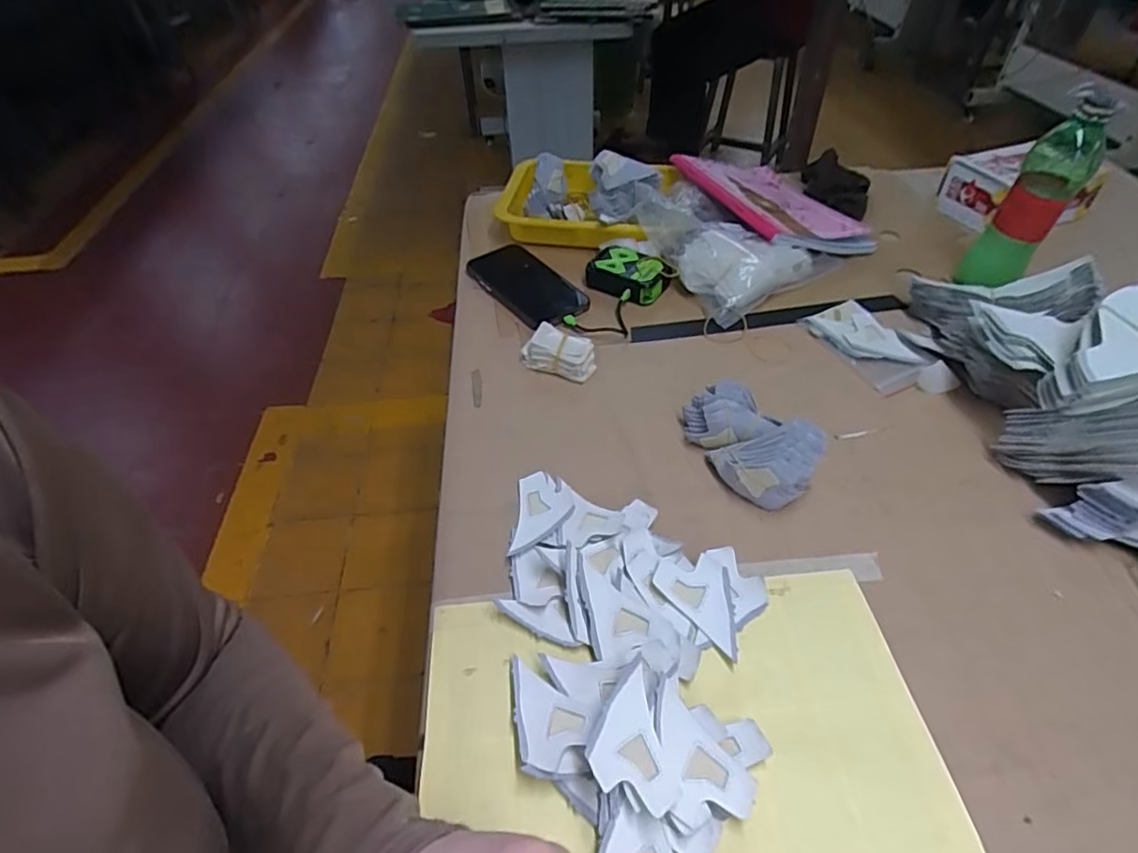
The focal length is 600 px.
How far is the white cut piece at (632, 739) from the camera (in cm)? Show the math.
Edges: (619, 679), (662, 816)
Real size ≈ 8.3 cm
Size in pixels = √((662 − 619)² + (816 − 679)²) = 144 px
Distance from the camera = focal length × real size / size in pixels = 600 × 8.3 / 144 = 34.6 cm
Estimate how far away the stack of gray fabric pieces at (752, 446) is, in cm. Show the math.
Edges: (681, 408), (811, 481)
Real size ≈ 12.8 cm
Size in pixels = √((811 − 681)² + (481 − 408)²) = 149 px
Distance from the camera = focal length × real size / size in pixels = 600 × 12.8 / 149 = 51.5 cm
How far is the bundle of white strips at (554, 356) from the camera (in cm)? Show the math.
Edges: (525, 343), (596, 368)
Real size ≈ 7.8 cm
Size in pixels = √((596 − 525)² + (368 − 343)²) = 75 px
Distance from the camera = focal length × real size / size in pixels = 600 × 7.8 / 75 = 62.4 cm
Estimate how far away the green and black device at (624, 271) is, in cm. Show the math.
Edges: (588, 261), (666, 288)
Real size ≈ 9.8 cm
Size in pixels = √((666 − 588)² + (288 − 261)²) = 83 px
Distance from the camera = focal length × real size / size in pixels = 600 × 9.8 / 83 = 70.8 cm
